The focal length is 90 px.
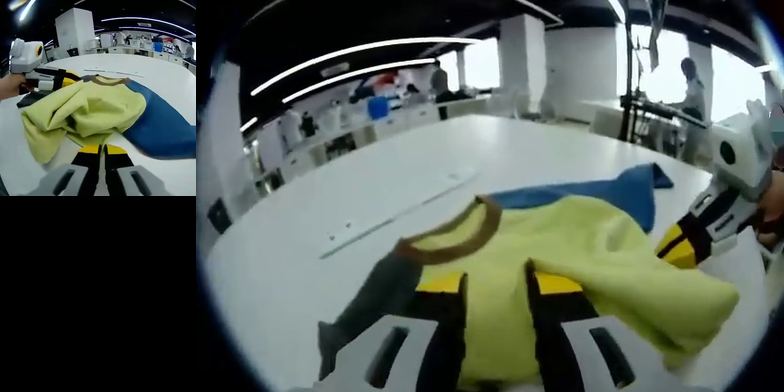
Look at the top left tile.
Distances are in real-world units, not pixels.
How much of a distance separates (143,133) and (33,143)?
16.3 cm

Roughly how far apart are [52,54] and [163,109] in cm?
650.9

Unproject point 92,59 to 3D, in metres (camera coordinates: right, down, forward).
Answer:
(-0.045, -0.333, 0.687)

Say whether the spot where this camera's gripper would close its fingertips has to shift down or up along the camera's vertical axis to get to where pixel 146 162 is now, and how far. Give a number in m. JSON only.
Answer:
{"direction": "down", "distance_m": 0.024}

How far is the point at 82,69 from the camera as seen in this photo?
46.8 cm

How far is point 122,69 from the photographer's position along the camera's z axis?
374mm

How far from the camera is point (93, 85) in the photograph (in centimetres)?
26.7

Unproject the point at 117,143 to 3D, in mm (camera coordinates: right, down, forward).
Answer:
(30, 69, 116)

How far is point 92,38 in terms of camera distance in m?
2.71

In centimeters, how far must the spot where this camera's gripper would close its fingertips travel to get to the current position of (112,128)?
2.0

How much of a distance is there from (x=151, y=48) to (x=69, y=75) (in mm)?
2310

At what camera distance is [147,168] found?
2.84 inches

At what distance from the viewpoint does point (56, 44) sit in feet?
8.80

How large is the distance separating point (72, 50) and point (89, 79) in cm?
259.2

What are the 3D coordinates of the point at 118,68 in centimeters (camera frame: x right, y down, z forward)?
(10.0, -14.6, 39.6)

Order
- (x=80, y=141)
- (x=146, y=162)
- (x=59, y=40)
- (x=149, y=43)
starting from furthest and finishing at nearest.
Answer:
(x=59, y=40), (x=149, y=43), (x=80, y=141), (x=146, y=162)

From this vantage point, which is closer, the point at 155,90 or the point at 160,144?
the point at 160,144

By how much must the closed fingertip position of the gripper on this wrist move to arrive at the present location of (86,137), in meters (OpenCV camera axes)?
(-0.034, -0.001, 0.005)

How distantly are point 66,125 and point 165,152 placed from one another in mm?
162

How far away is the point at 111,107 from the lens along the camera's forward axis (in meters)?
0.13

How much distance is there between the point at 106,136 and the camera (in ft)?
0.41

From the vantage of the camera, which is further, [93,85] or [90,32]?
[90,32]

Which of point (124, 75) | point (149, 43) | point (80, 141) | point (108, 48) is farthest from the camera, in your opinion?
point (108, 48)

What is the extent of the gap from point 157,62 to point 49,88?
696mm

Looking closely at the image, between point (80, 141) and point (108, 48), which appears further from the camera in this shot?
point (108, 48)

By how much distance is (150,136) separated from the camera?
10.8cm

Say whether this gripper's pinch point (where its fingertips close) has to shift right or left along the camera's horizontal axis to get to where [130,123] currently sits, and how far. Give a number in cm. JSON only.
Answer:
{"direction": "right", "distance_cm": 3.5}
